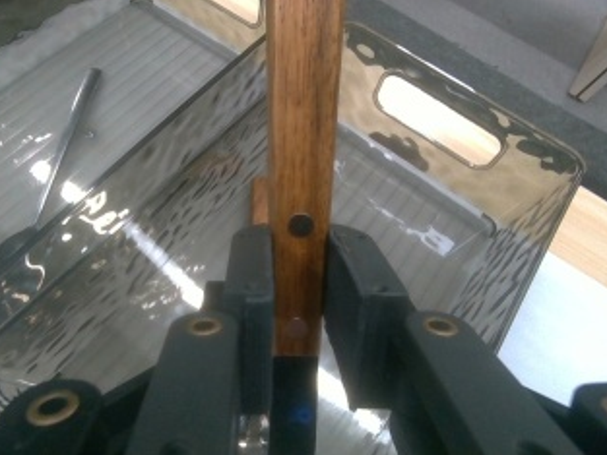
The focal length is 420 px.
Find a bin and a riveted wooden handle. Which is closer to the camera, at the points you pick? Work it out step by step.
Bin: pixel (518, 231), depth ≈ 24.1 cm
Riveted wooden handle: pixel (301, 144), depth ≈ 8.3 cm
Depths: 8.3 < 24.1
Closer to the camera: riveted wooden handle
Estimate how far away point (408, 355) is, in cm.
6.7
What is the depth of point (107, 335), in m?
0.23
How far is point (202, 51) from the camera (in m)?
0.33
